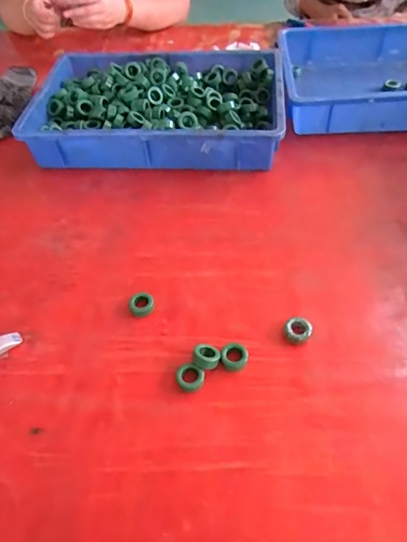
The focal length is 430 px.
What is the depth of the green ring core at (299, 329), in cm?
51.4
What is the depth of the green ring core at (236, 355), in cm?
49.5
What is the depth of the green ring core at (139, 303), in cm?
55.2
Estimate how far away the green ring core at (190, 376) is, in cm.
47.9
